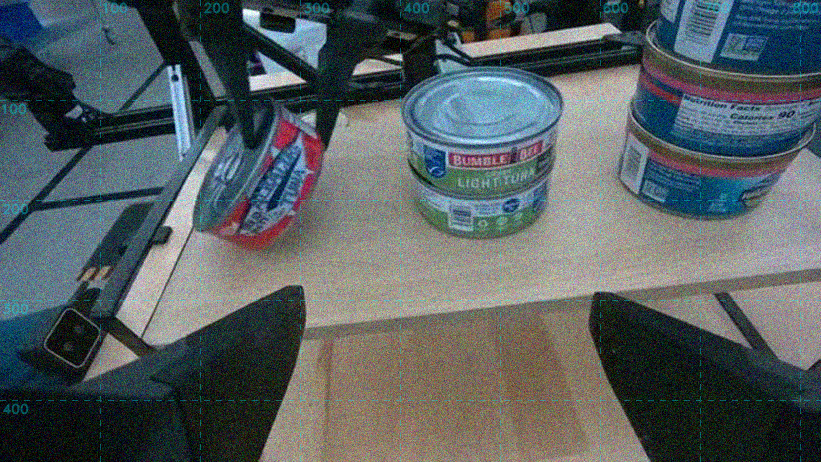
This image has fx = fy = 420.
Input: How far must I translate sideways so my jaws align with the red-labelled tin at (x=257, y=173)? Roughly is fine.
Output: 0.09 m left or so.
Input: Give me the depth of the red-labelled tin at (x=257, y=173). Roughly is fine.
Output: Depth: 0.21 m.
